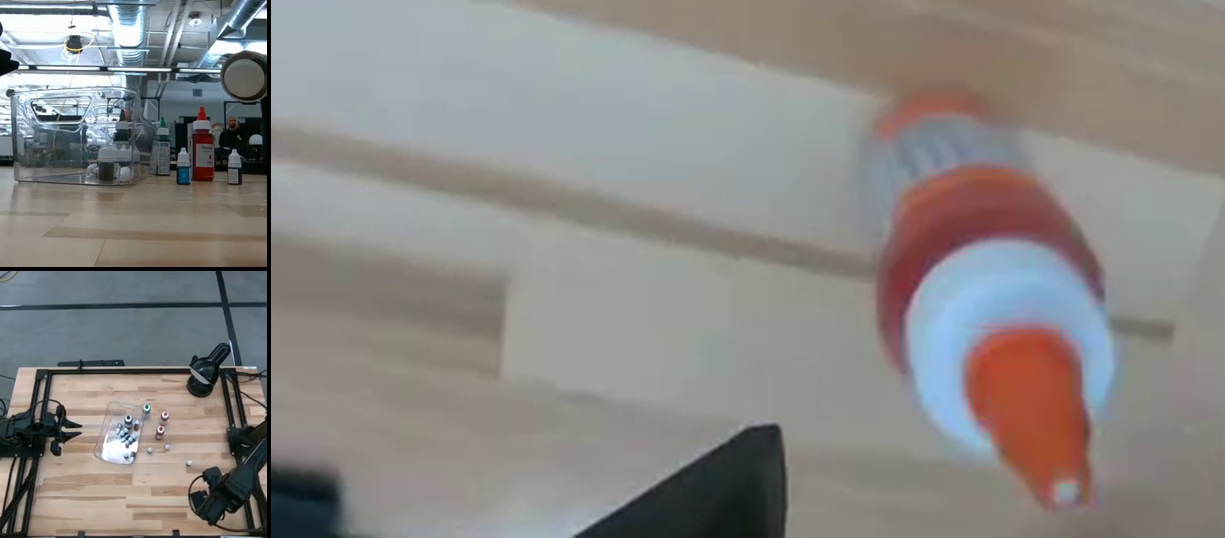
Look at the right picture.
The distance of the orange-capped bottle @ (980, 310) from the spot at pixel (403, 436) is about 17.8 centimeters.
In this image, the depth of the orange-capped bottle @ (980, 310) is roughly 11.7 centimeters.
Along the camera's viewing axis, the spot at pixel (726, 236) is 22.1 centimeters out.
